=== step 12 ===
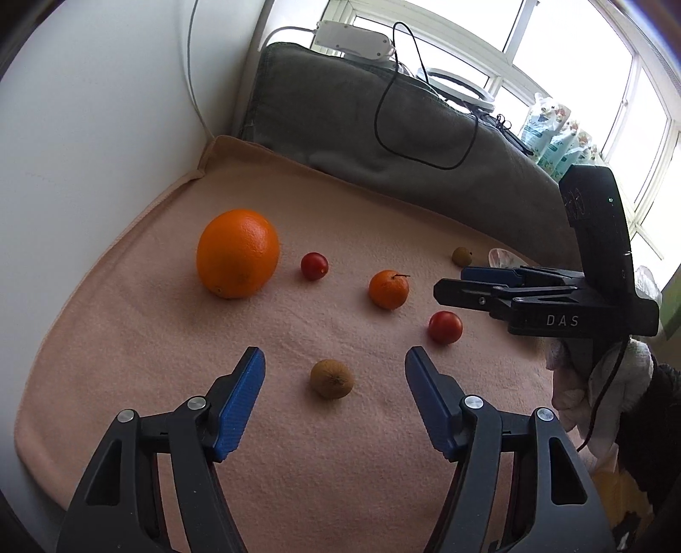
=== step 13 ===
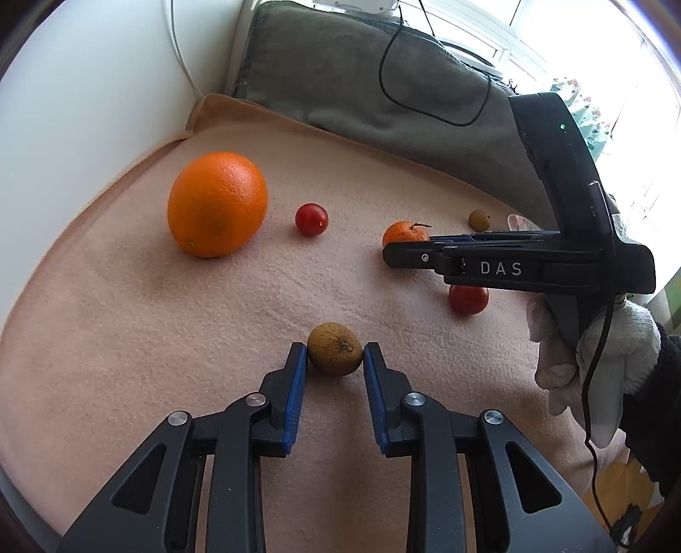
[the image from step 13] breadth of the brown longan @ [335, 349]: 2.6 cm
